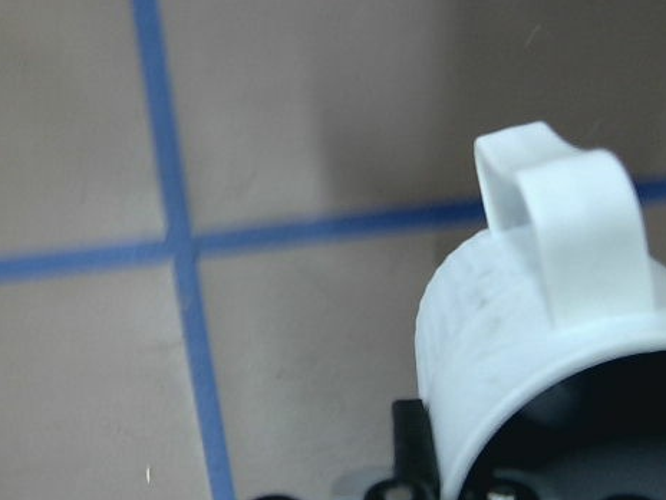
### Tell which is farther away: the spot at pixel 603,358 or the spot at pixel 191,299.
The spot at pixel 191,299.

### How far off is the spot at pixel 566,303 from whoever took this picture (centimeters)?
Around 14.0cm.

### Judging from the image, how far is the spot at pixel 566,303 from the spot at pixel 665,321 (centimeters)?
Around 2.1cm.

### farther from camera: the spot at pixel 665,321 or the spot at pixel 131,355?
The spot at pixel 131,355.

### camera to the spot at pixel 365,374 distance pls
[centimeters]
Around 29.2cm.

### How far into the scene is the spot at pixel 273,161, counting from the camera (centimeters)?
Around 27.4cm.

